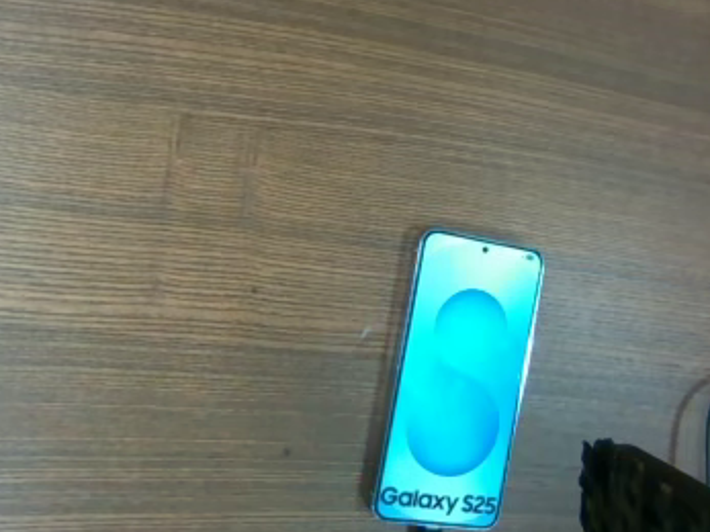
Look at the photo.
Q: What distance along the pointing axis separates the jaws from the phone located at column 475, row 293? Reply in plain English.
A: Looking down the gripper's axis, the fingertips are behind the phone located at column 475, row 293 by 218 mm.
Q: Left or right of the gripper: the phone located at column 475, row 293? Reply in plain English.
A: Relative to the end effector, the phone located at column 475, row 293 falls on the right.
